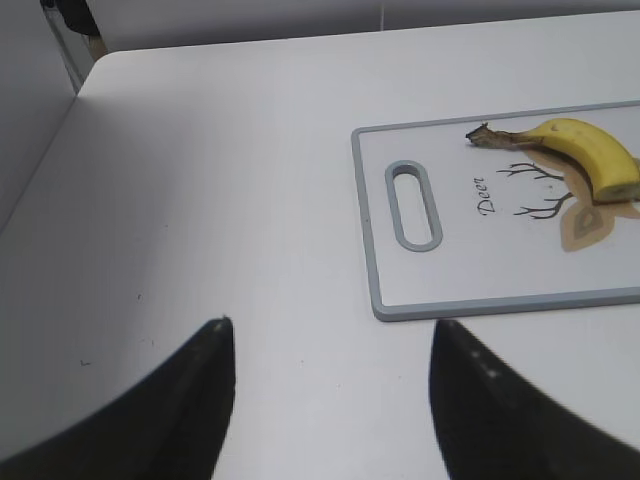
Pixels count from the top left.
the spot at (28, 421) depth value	35.1 cm
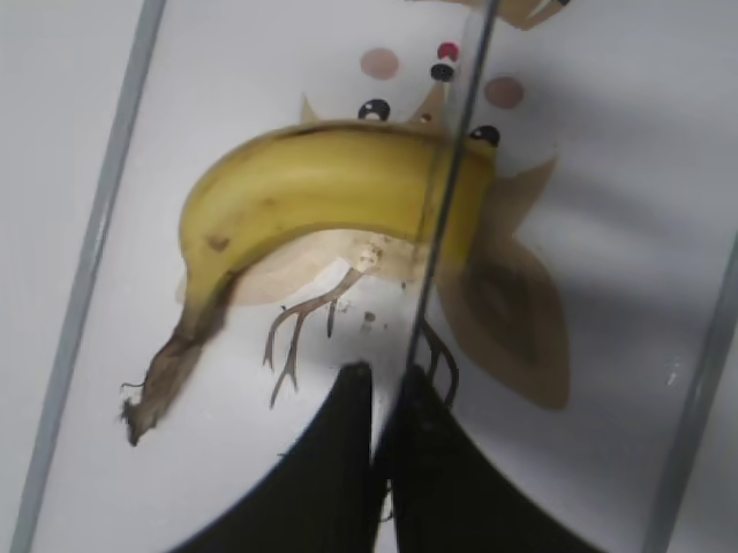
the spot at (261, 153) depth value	17.1 cm
